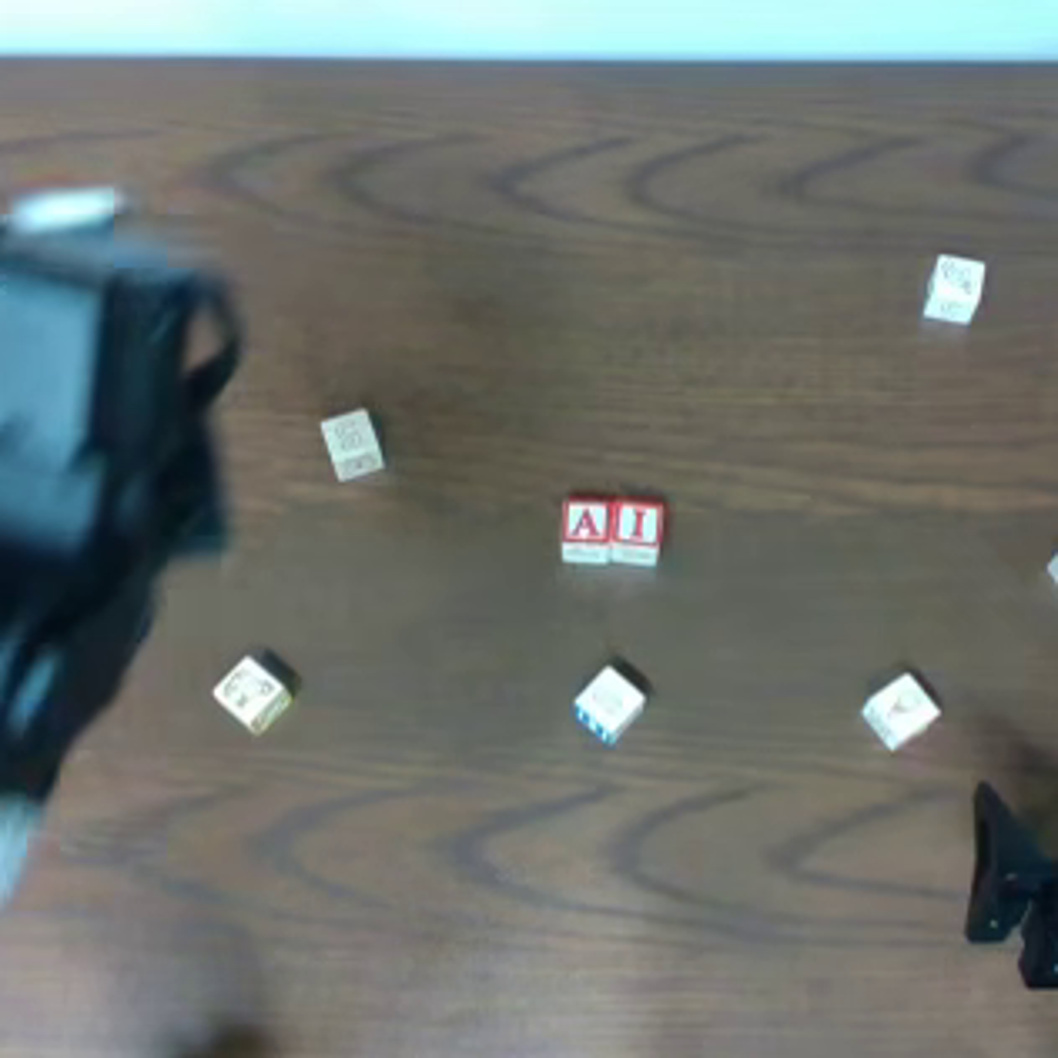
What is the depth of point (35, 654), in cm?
39.6
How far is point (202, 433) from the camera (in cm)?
56.0
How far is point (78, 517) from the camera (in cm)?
43.1
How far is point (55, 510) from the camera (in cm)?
43.1
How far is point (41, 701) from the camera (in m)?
0.395
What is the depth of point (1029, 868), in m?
0.710
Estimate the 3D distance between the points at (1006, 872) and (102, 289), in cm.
48.5
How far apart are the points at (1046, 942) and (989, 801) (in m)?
0.080
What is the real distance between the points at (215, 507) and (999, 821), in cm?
40.7
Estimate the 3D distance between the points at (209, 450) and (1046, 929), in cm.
43.4
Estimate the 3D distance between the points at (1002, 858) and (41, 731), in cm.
46.8
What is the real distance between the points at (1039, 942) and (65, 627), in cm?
49.4
